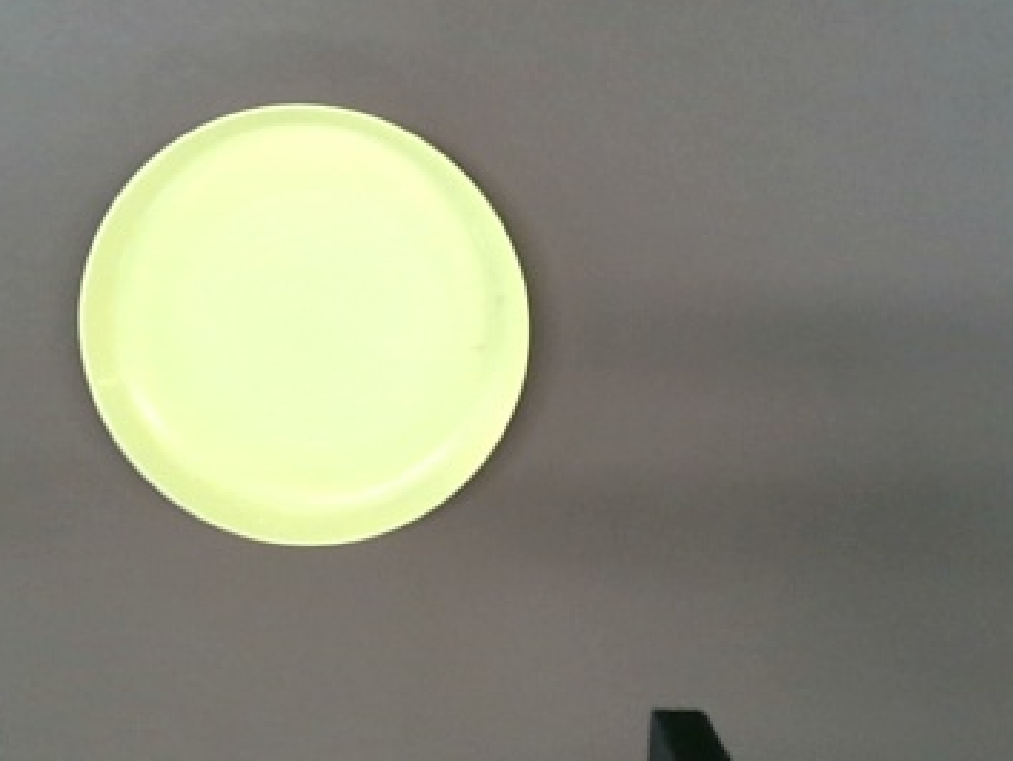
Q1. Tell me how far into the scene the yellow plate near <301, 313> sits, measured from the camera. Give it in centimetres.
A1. 47.0 cm, roughly.

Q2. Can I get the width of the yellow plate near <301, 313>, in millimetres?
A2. Close to 187 mm.

